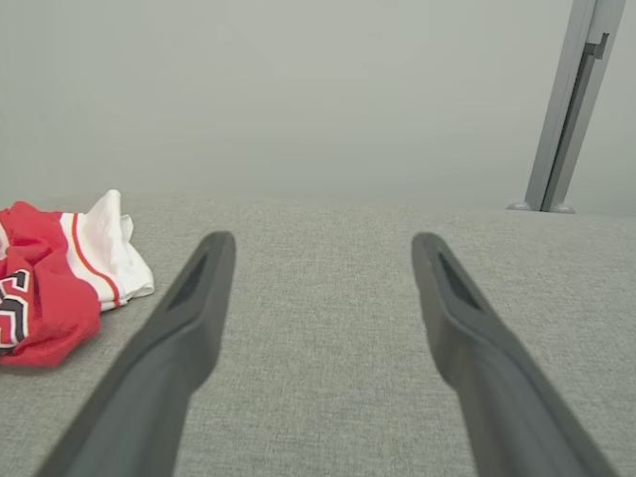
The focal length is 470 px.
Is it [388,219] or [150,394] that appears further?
[388,219]

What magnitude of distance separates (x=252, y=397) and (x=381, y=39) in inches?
21.08

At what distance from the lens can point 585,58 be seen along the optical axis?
613mm

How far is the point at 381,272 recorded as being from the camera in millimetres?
328

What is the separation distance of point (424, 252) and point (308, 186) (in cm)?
65.9

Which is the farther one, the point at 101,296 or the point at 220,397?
the point at 101,296

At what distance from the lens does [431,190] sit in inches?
28.49

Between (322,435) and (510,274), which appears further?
(510,274)

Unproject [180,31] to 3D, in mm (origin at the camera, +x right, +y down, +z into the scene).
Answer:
(-196, -295, 651)

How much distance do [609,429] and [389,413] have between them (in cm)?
10.4

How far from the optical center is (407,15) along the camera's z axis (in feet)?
1.976

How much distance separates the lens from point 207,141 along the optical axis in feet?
2.398

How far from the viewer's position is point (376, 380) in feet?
0.800

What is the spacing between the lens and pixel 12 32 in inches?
26.82

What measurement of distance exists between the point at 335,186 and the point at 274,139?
0.398 feet

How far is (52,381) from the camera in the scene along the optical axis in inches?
9.81

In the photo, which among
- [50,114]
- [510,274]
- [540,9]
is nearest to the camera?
[510,274]

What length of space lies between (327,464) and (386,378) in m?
0.057

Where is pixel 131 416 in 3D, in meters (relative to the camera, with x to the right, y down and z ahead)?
(-0.026, 0.025, 0.067)

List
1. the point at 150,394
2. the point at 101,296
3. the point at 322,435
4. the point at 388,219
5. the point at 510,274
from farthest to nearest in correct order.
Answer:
1. the point at 388,219
2. the point at 510,274
3. the point at 101,296
4. the point at 322,435
5. the point at 150,394

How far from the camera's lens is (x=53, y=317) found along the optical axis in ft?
0.829

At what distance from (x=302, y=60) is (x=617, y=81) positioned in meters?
0.442

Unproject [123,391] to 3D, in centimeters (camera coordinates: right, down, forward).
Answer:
(-2.8, 2.2, 6.9)
